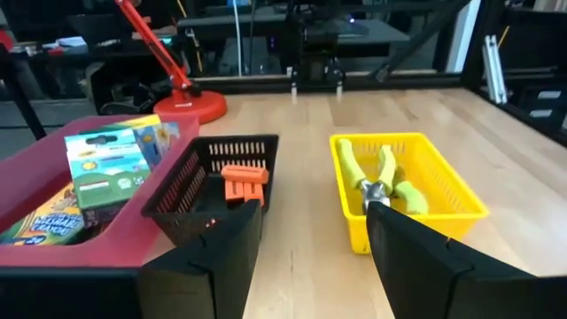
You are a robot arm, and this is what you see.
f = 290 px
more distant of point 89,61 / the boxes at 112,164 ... point 89,61
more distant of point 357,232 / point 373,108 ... point 373,108
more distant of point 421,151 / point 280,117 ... point 280,117
